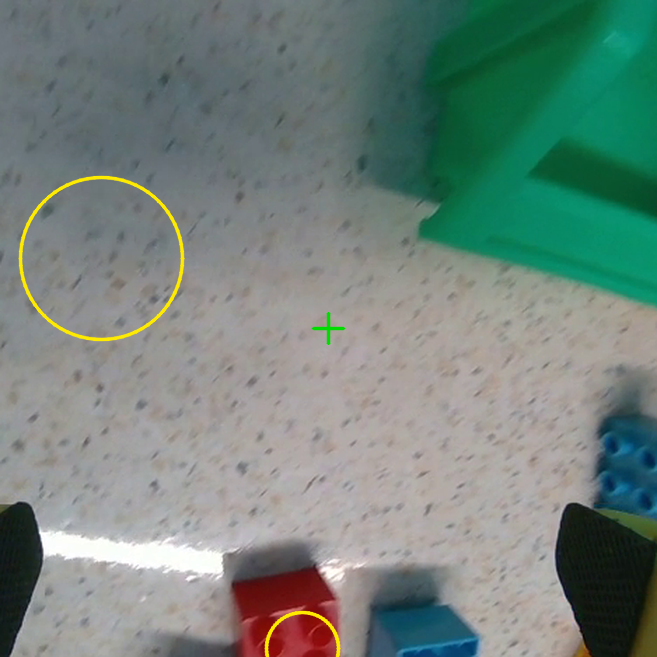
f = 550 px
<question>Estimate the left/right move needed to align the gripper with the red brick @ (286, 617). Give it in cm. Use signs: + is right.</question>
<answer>-0.4</answer>
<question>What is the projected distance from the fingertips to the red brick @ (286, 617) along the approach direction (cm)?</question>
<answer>4.3</answer>
